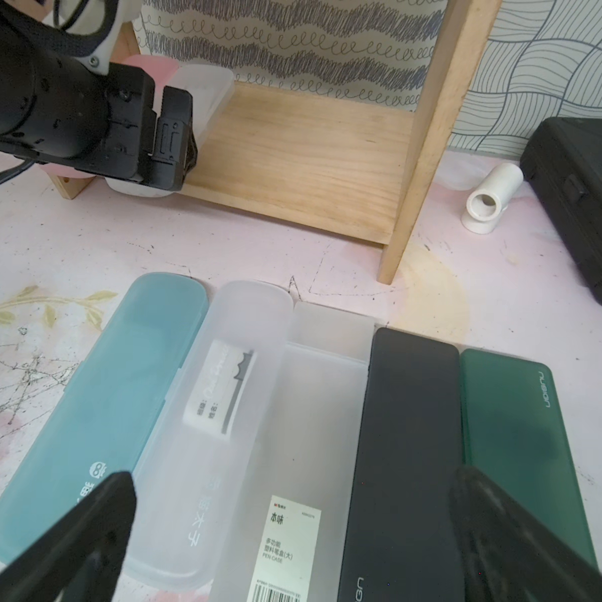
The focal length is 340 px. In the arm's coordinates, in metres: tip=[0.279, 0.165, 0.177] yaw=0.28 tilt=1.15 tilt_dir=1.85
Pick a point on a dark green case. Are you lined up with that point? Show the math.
Dark green case: pixel (515, 437)
Going straight down, the gripper lands at: (285, 542)
Offset right in the picture ≈ 0.163 m
Offset up in the picture ≈ 0.059 m
Picture right, in the arm's axes = (cos(yaw), sin(yaw)) = (cos(0.28), sin(0.28)) = (0.961, 0.276)
Picture up, in the arm's axes = (-sin(yaw), cos(yaw)) = (-0.276, 0.961)
Move = offset right × picture right + offset up × picture up = 0.163 × (0.961, 0.276) + 0.059 × (-0.276, 0.961) = (0.140, 0.102) m
Target = tip + move = (0.279, 0.165) + (0.140, 0.102) = (0.419, 0.267) m
Length of the move = √(0.140² + 0.102²) = 0.173 m
Lined up (within 0.02 m)? 0.173 ≥ 0.02, so no
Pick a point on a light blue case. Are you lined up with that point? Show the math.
Light blue case: pixel (94, 435)
Going straight down, the gripper lands at: (285, 542)
Offset right in the picture ≈ -0.140 m
Offset up in the picture ≈ 0.059 m
Picture right, in the arm's axes = (cos(yaw), sin(yaw)) = (cos(0.28), sin(0.28)) = (0.961, 0.276)
Picture up, in the arm's axes = (-sin(yaw), cos(yaw)) = (-0.276, 0.961)
Move = offset right × picture right + offset up × picture up = -0.140 × (0.961, 0.276) + 0.059 × (-0.276, 0.961) = (-0.151, 0.018) m
Target = tip + move = (0.279, 0.165) + (-0.151, 0.018) = (0.128, 0.183) m
Length of the move = √((-0.151)² + 0.018²) = 0.152 m
Lined up (within 0.02 m)? 0.152 ≥ 0.02, so no
